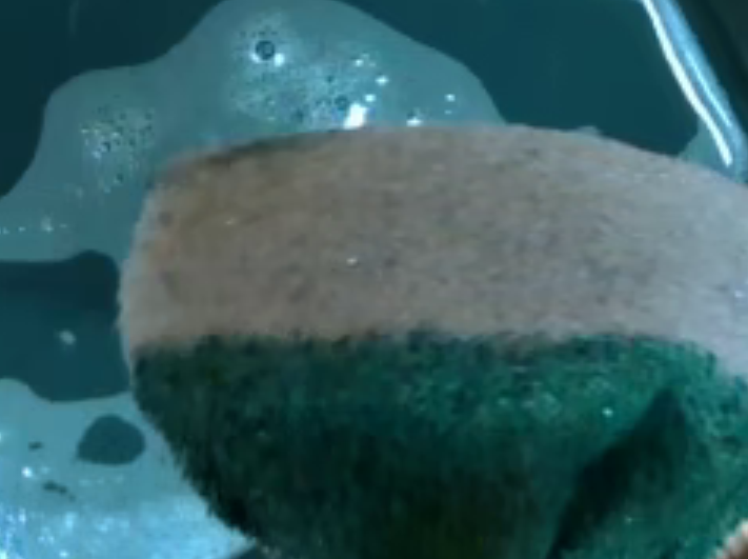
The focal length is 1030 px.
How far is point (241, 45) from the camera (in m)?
0.242
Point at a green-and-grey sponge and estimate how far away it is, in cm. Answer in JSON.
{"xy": [484, 361], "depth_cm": 6.9}
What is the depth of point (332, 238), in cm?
7.2
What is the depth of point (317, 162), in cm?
7.6
